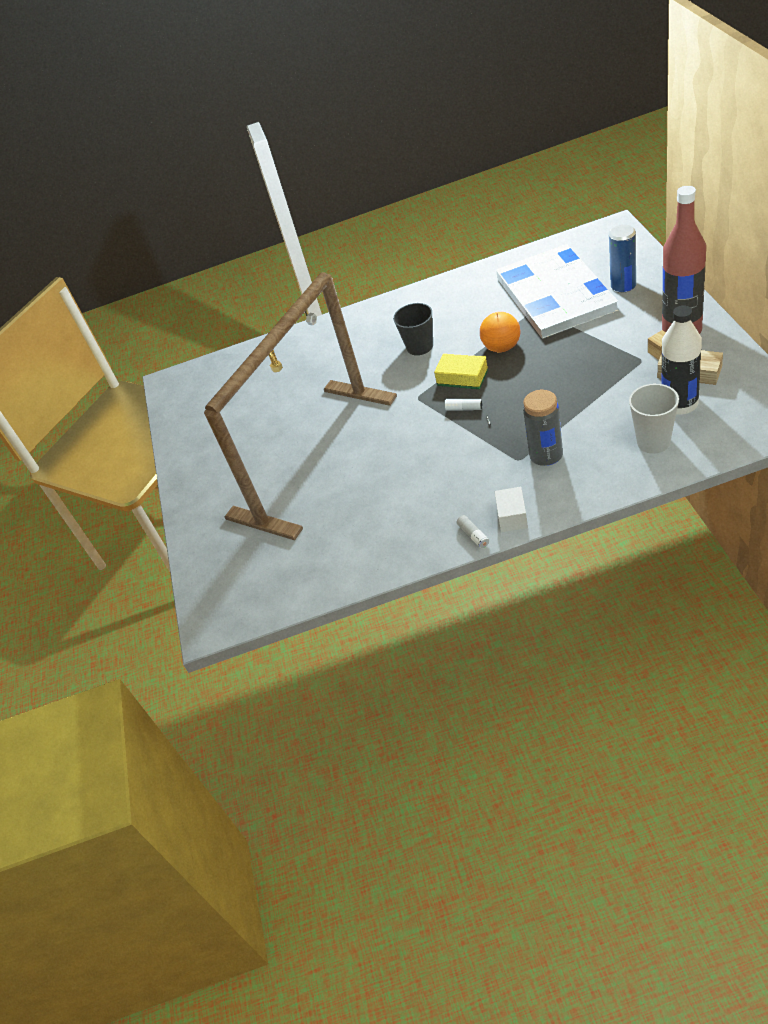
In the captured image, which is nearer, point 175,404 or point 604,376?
point 604,376

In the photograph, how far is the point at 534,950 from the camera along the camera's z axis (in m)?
1.995

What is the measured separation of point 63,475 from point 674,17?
1.918 metres

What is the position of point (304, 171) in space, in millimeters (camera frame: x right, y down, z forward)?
(-340, -1455, 3972)

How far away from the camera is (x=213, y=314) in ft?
12.780

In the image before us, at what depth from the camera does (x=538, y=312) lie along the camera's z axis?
1.926m

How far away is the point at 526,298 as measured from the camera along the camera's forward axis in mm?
1966

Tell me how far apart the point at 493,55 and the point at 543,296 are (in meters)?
2.395

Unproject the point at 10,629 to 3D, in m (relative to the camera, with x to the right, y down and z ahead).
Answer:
(-1.182, 0.372, 2.942)

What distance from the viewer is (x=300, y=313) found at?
1.642m

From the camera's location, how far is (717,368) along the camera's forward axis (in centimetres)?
169.5

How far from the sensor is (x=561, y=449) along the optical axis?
165.4 centimetres

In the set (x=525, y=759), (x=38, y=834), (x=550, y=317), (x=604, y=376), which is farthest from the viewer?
(x=525, y=759)

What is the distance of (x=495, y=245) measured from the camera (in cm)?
379.6

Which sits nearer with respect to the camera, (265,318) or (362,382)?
(362,382)

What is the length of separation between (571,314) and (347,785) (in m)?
1.271

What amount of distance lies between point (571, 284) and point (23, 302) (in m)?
2.860
